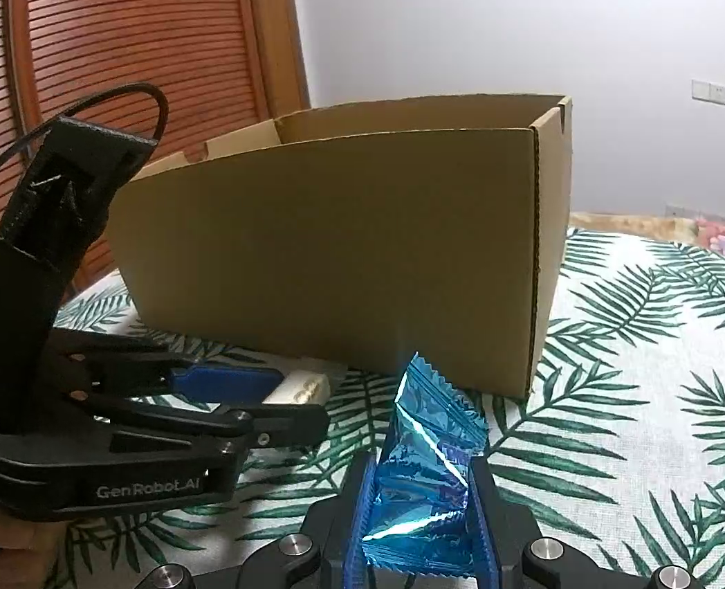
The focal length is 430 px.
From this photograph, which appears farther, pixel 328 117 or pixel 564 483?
pixel 328 117

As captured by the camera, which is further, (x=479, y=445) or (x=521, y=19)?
(x=521, y=19)

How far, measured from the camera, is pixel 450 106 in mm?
351

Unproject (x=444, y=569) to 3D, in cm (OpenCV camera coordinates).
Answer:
(1.8, 6.3, 8.2)

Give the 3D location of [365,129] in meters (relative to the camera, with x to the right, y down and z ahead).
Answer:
(-0.001, -0.164, 0.399)

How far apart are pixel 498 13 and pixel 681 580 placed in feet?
6.843

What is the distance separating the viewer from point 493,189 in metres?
0.144

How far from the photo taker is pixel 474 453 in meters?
0.111

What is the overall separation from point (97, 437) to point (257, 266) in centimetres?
13.3

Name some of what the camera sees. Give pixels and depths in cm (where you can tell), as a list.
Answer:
- leaf-print cloth [671, 422]: 15.1 cm
- shiny blue snack packet [422, 450]: 10.7 cm
- white packet [300, 390]: 20.2 cm
- slatted wooden door [83, 36]
- box [346, 257]: 19.1 cm

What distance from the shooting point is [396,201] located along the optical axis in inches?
6.48

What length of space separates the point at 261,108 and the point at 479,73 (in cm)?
110.2

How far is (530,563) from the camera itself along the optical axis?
2.48 inches

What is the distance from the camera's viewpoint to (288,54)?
198.9 centimetres

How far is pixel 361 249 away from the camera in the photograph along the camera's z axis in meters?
0.185

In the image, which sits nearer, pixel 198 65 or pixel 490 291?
pixel 490 291

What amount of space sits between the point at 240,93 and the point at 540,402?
1.229m

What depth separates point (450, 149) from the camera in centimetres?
14.4
